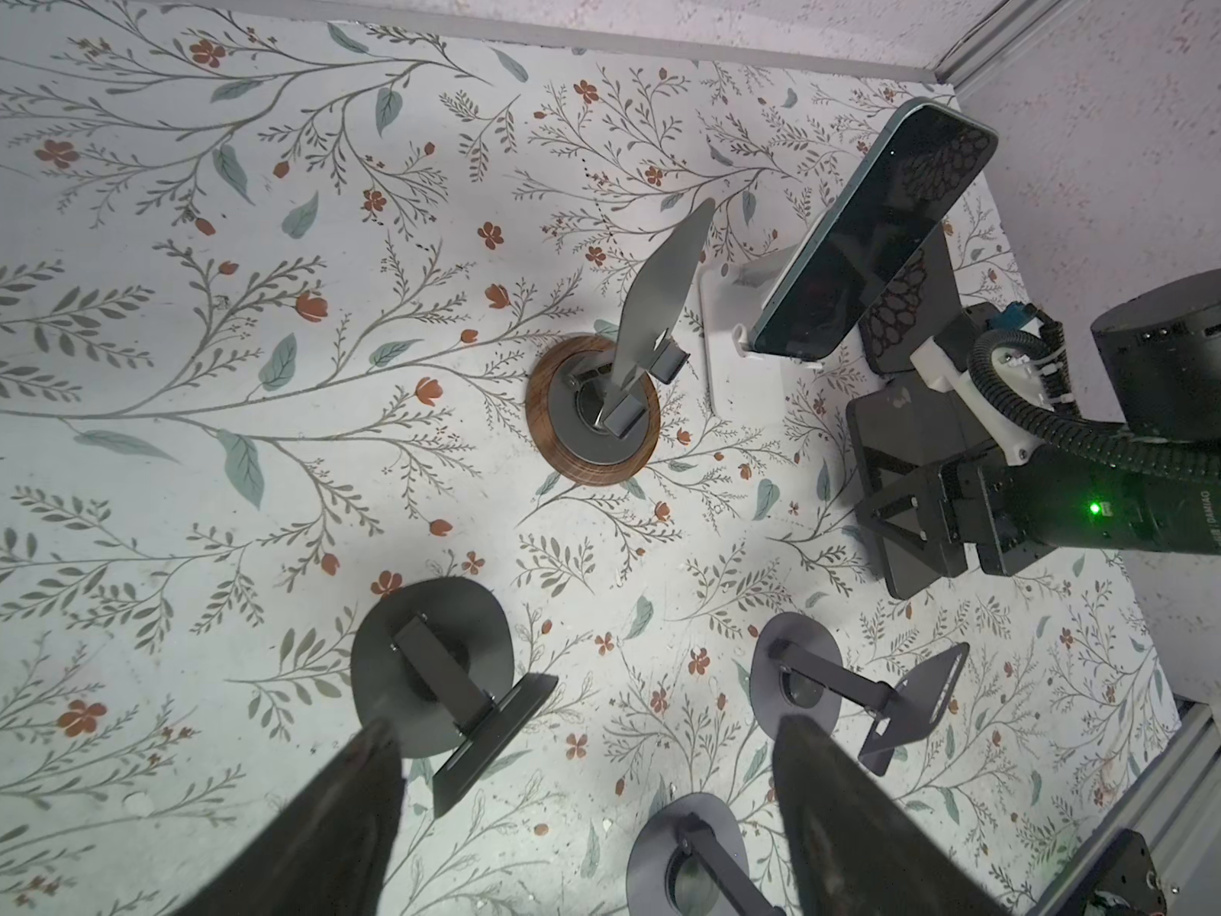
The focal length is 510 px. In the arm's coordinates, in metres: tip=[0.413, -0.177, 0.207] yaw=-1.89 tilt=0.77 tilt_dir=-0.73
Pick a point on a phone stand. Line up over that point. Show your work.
Phone stand: at (433, 662)
Going straight down, the gripper lands at: (454, 640)
Gap right in the picture ≈ -0.013 m
Gap up in the picture ≈ -0.006 m
Picture right, in the arm's axes = (cos(yaw), sin(yaw)) = (cos(-1.89), sin(-1.89)) = (-0.314, -0.949)
Picture up, in the arm's axes = (-sin(yaw), cos(yaw)) = (0.949, -0.314)
Move = gap right × picture right + gap up × picture up = -0.013 × (-0.314, -0.949) + (-0.006) × (0.949, -0.314) = (-0.002, 0.014) m
Target = tip + move = (0.413, -0.177) + (-0.002, 0.014) = (0.411, -0.163) m
Distance to move = √((-0.002)² + 0.014²) = 0.014 m
Lined up before moving (within 0.02 m)? 0.014 < 0.02, so yes
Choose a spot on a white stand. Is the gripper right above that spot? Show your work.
White stand: at (748, 376)
Going straight down, the gripper lands at: (454, 640)
Gap right in the picture ≈ 0.204 m
Gap up in the picture ≈ 0.169 m
Picture right, in the arm's axes = (cos(yaw), sin(yaw)) = (cos(-1.89), sin(-1.89)) = (-0.314, -0.949)
Picture up, in the arm's axes = (-sin(yaw), cos(yaw)) = (0.949, -0.314)
Move = gap right × picture right + gap up × picture up = 0.204 × (-0.314, -0.949) + 0.169 × (0.949, -0.314) = (0.096, -0.247) m
Target = tip + move = (0.413, -0.177) + (0.096, -0.247) = (0.509, -0.424) m
Distance to move = √(0.096² + (-0.247)²) = 0.265 m
Lined up (within 0.02 m)? 0.265 ≥ 0.02, so no
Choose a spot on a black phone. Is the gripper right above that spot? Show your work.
Black phone: at (931, 150)
Going straight down, the gripper lands at: (454, 640)
Gap right in the picture ≈ 0.202 m
Gap up in the picture ≈ 0.226 m
Picture right, in the arm's axes = (cos(yaw), sin(yaw)) = (cos(-1.89), sin(-1.89)) = (-0.314, -0.949)
Picture up, in the arm's axes = (-sin(yaw), cos(yaw)) = (0.949, -0.314)
Move = gap right × picture right + gap up × picture up = 0.202 × (-0.314, -0.949) + 0.226 × (0.949, -0.314) = (0.151, -0.263) m
Target = tip + move = (0.413, -0.177) + (0.151, -0.263) = (0.564, -0.440) m
Distance to move = √(0.151² + (-0.263)²) = 0.303 m
Lined up (within 0.02 m)? 0.303 ≥ 0.02, so no
